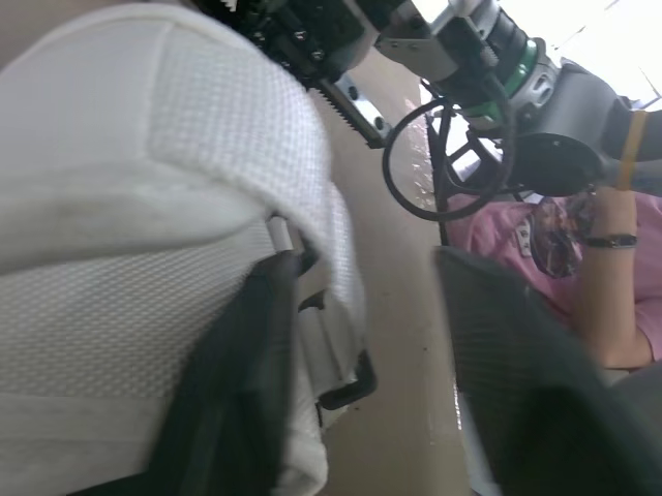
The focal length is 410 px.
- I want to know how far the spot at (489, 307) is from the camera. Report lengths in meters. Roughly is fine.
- About 0.07 m from the camera.
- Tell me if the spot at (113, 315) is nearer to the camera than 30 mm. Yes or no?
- no
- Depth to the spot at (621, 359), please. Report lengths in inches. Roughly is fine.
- Close to 25 in.
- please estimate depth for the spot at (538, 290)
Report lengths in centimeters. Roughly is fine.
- 77 cm from the camera.
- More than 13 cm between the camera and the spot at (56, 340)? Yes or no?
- no
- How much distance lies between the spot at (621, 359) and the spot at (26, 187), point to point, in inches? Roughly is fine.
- Estimated: 31 in.
